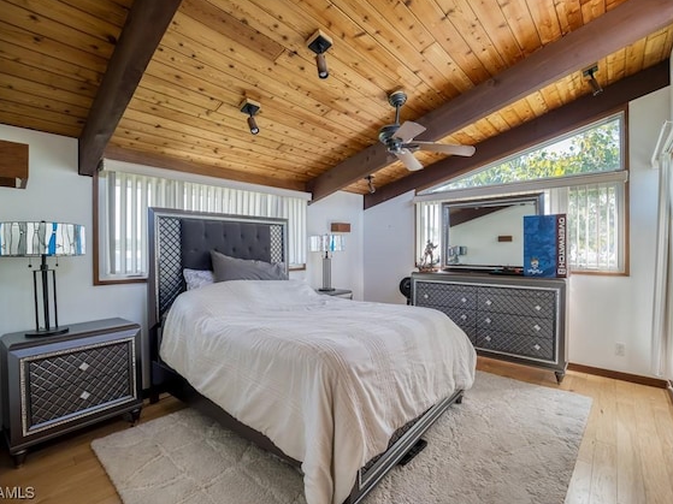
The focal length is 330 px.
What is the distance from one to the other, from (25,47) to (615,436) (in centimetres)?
465

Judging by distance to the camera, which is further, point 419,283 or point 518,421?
point 419,283

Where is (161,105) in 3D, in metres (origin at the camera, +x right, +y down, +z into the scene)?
(-1.41, -1.19, 2.69)

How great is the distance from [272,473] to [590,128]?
4577mm

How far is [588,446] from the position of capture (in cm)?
228

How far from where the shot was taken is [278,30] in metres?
2.26

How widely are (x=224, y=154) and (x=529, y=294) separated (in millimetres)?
3614

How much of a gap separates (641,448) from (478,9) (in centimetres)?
322

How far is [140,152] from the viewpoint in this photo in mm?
3178

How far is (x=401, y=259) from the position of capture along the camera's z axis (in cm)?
526

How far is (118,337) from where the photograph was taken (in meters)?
2.56

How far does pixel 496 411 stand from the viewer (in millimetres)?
2756

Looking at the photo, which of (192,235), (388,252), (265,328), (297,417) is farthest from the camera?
(388,252)

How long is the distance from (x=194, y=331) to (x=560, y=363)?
3.50 m

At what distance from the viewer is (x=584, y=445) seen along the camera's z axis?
229 cm

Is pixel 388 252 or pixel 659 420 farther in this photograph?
pixel 388 252

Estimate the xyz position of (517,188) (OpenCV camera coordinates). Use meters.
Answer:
(2.23, -0.79, 4.11)

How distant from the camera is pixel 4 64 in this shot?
2.05 metres

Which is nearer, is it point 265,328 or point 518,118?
point 265,328

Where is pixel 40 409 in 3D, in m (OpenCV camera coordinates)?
(-1.94, 1.03, 2.19)

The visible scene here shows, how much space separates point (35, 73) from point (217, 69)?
1133 mm

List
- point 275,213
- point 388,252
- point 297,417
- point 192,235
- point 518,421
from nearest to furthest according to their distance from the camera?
point 297,417 < point 518,421 < point 192,235 < point 275,213 < point 388,252

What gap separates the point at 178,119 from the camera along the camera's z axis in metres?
2.90
